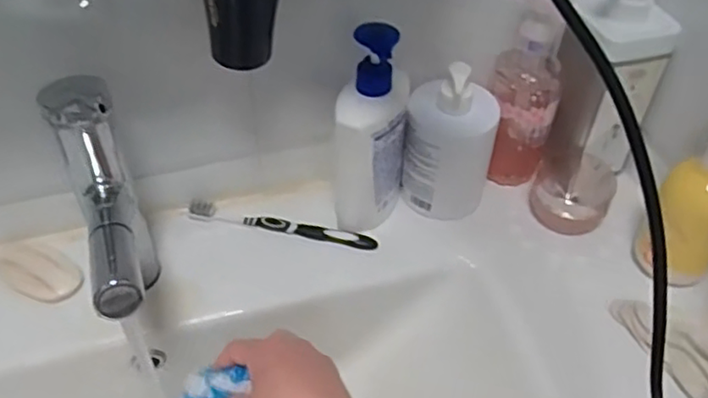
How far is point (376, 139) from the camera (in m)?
0.541
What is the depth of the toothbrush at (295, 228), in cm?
62.2
